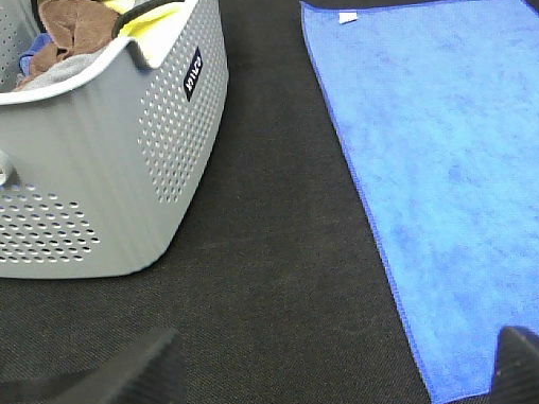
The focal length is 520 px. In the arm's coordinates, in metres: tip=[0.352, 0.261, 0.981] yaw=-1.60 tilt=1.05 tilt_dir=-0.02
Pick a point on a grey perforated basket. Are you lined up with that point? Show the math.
Grey perforated basket: pixel (107, 146)
Spot straight below the gripper: below the image
Offset right in the image: about -0.150 m
Offset up in the image: about 0.207 m
Image right, in the arm's axes = (cos(yaw), sin(yaw)) = (cos(-1.60), sin(-1.60)) = (-0.029, -1.000)
Image up, in the arm's axes = (-sin(yaw), cos(yaw)) = (1.000, -0.029)
Move = offset right * image right + offset up * image up = -0.150 * (-0.029, -1.000) + 0.207 * (1.000, -0.029) = (0.211, 0.144) m
New position = tip + move = (0.352, 0.261) + (0.211, 0.144) = (0.563, 0.405) m
Distance to move = sqrt(0.211^2 + 0.144^2) = 0.255 m
Lined up (within 0.02 m)? 0.255 >= 0.02, so no
